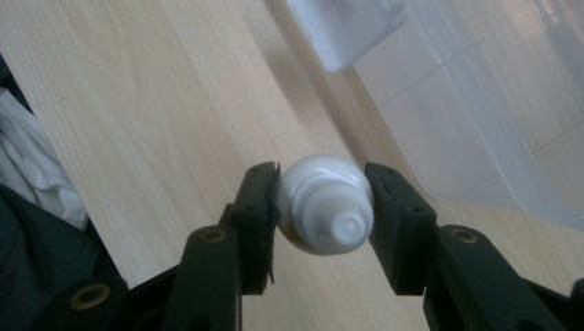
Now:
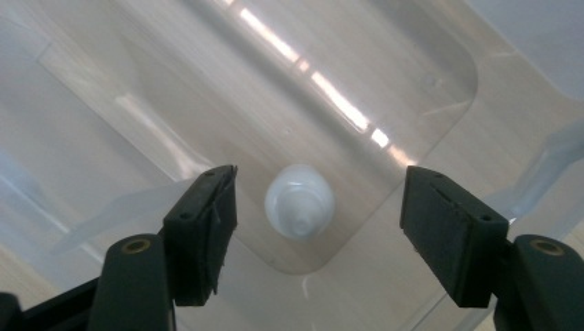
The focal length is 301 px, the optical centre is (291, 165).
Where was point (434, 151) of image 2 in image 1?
[557, 141]
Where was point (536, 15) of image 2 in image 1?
out of view
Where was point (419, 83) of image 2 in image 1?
[558, 91]
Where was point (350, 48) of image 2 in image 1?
[520, 50]
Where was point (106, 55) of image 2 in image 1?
out of view
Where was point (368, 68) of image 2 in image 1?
[528, 67]
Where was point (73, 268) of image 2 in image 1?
[261, 132]
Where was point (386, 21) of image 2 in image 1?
[547, 41]
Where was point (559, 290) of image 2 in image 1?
on the gripper
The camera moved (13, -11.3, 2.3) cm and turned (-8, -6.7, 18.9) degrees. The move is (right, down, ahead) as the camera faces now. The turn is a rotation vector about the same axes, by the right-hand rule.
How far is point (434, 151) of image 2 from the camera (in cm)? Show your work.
Match in image 1: (557, 141)
Lens distortion: small
Corrected for the turn = (557, 141) rotated by (8, 6.7, -18.9) degrees = (607, -14)
Shift in x = 607 − 434 = 173 px
Pixels from centre = 607 − 291 = 316 px
Depth = (focal length × move right − pixels from centre × move ahead) ÷ shift = (301 × 13 − 316 × 2.3) ÷ 173 = (3913 − 726.8) ÷ 173 = 3186.2 ÷ 173 = 18.4 cm
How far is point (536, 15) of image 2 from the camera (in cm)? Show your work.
Match in image 1: out of view, so can't triangulate
Estimated depth ≈ 17.5 cm
